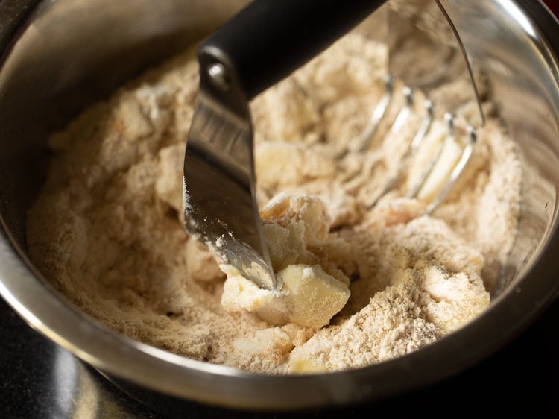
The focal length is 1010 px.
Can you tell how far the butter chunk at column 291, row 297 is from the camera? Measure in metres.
Roughly 0.312 m
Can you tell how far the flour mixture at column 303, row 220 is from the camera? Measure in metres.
Roughly 0.329 m
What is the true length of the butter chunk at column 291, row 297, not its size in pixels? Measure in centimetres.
Roughly 3.9 cm
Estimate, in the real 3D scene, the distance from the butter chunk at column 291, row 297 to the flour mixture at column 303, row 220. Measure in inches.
Roughly 1.1 in
